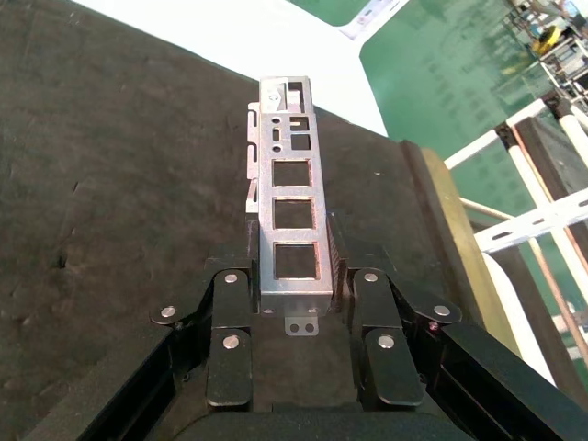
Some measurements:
<question>distance camera the spot at pixel (157, 208)
Give it in m. Leave out the unit.</question>
<answer>0.191</answer>
<question>Of the spot at pixel (518, 385) and the spot at pixel (20, 249), is the latter farther from the camera? Return a boolean.</question>
<answer>true</answer>
<question>Could you estimate how far the spot at pixel (132, 419) is from the camera in m? Leave out the unit.</question>
<answer>0.084</answer>
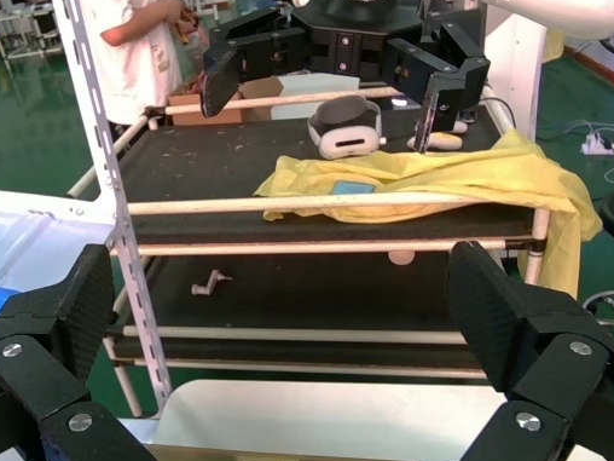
<question>distance camera the spot at pixel (374, 300)
Give it in m. Leave out the unit.</question>
<answer>1.489</answer>
<question>Of the spot at pixel (566, 338) and the spot at pixel (418, 343), is the latter farther from the camera? Return a boolean.</question>
<answer>true</answer>
<question>Could you estimate how far the spot at pixel (237, 362) is from the camera in m? Leave out the unit.</question>
<answer>1.336</answer>
